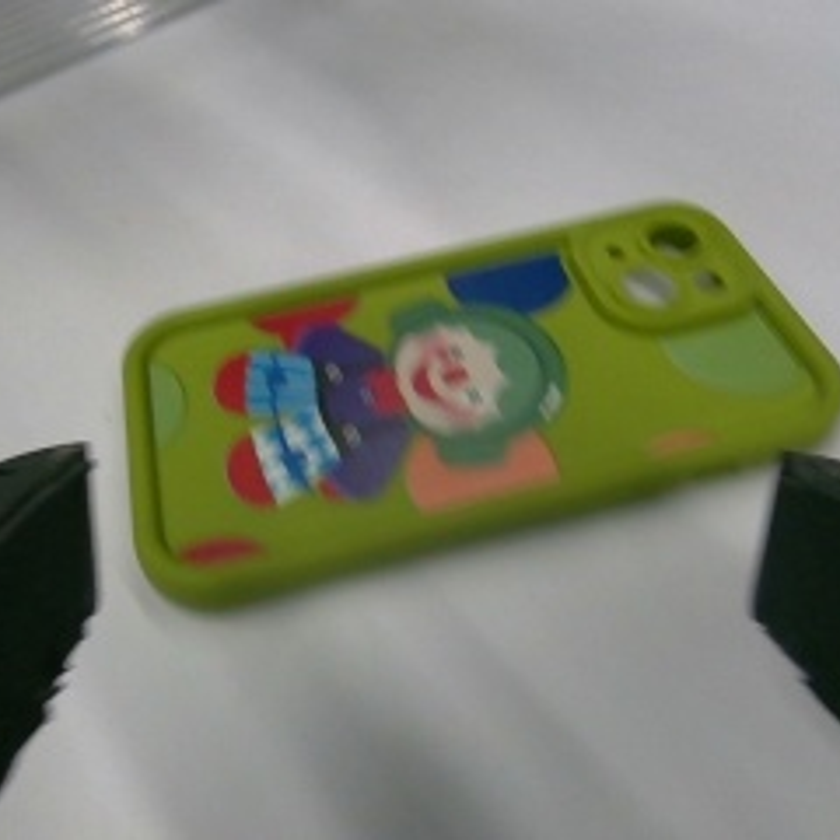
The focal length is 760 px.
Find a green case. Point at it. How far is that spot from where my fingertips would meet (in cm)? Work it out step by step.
Where the fingertips would meet: at (410, 464), depth ≈ 11.2 cm
Green case: at (418, 404), depth ≈ 16.5 cm
Forward = object depth − fingertip depth = 16.5 − 11.2 = 5.3 cm
Right of the fingertips ≈ 0.6 cm
Down from the fingertips ≈ -1.0 cm
Total distance = √(forward² + right² + down²) = √(5.3² + 0.6² + (-1.0)²) = 5.4 cm
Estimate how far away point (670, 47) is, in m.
0.261
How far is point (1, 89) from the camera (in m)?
0.281
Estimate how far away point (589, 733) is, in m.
0.133
